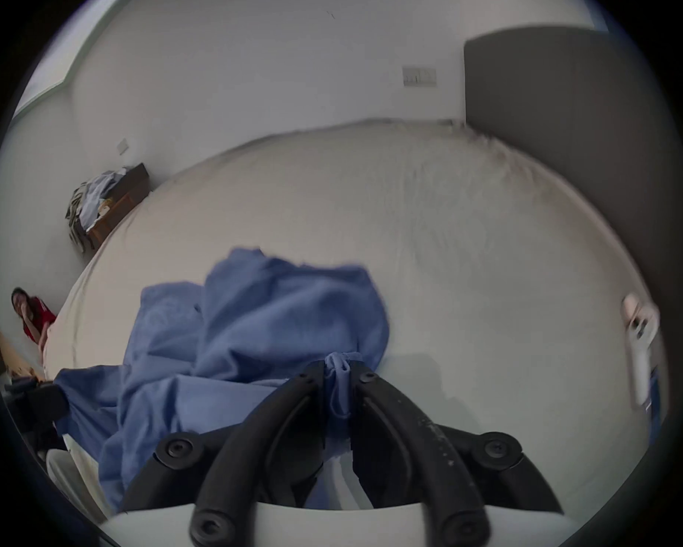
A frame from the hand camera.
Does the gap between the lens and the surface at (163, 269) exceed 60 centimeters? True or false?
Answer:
False.
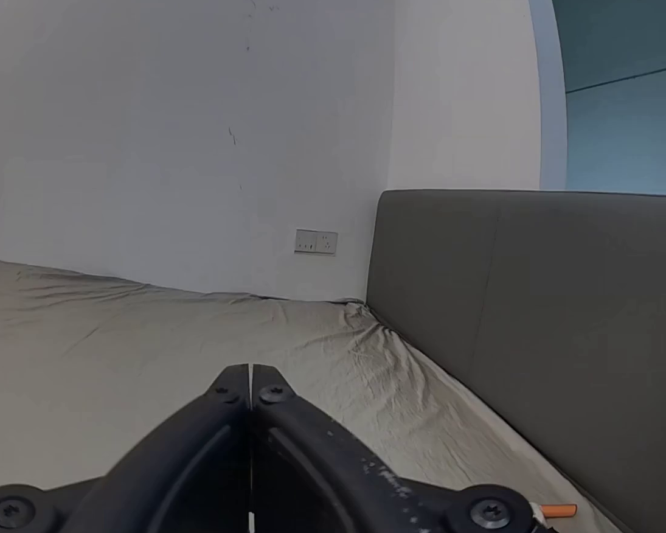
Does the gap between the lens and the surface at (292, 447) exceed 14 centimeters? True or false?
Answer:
False.
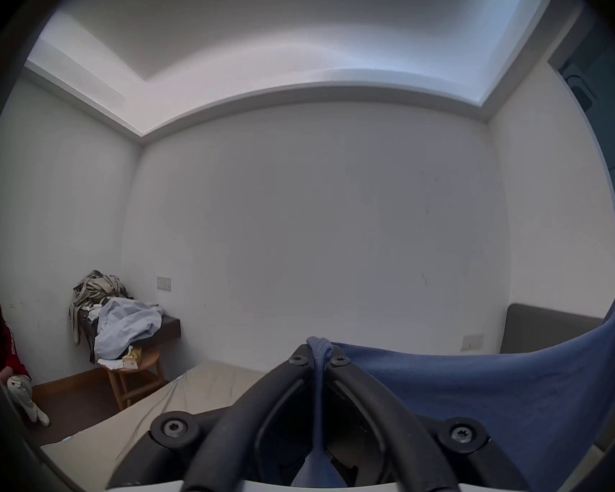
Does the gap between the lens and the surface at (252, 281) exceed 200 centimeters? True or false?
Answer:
False.
